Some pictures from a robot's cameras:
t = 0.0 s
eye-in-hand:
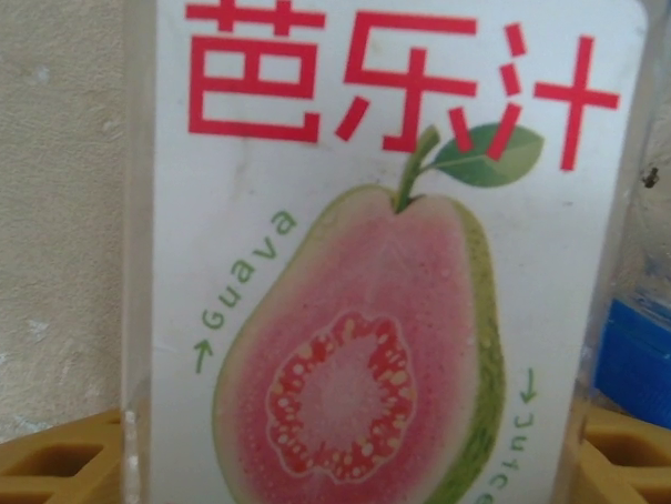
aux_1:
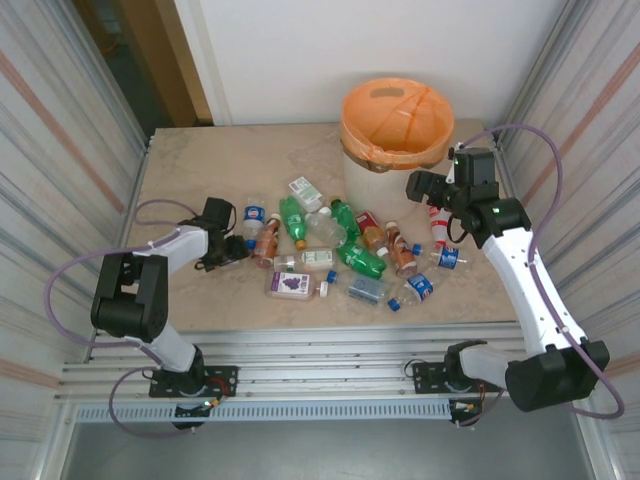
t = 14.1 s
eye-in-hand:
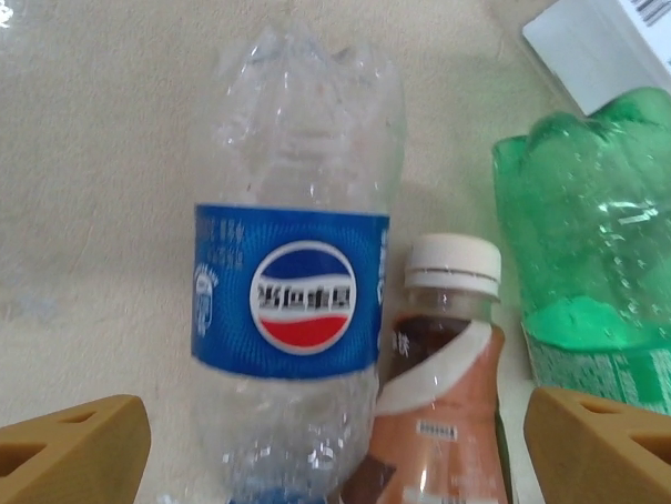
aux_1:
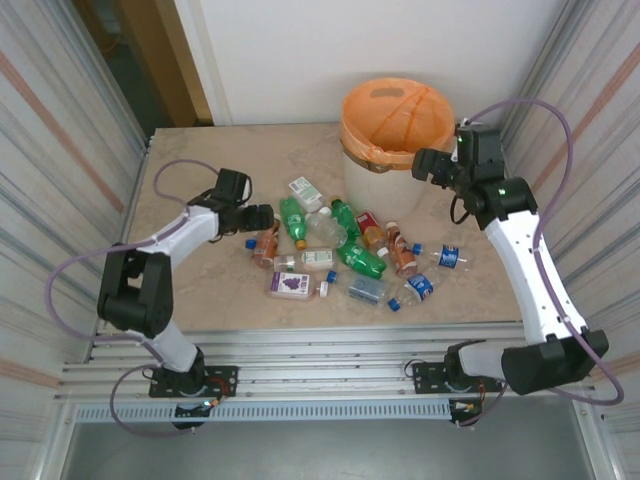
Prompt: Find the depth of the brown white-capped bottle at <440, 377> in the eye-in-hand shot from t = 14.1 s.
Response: 13.0 cm

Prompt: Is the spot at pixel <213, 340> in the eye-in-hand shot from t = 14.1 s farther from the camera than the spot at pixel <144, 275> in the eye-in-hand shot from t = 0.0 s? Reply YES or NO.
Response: YES

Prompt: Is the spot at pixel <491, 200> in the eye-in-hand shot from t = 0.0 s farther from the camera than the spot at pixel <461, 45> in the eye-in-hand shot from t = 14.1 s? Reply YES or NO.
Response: NO

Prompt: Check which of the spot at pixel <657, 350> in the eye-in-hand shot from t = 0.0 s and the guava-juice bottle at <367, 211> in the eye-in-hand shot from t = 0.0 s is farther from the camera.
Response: the spot at pixel <657, 350> in the eye-in-hand shot from t = 0.0 s

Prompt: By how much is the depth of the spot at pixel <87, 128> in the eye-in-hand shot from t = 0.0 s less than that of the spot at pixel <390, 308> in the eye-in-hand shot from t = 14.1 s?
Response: 8.1 cm

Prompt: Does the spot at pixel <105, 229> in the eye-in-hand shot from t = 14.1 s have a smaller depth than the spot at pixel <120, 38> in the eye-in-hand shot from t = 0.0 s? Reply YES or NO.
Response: NO

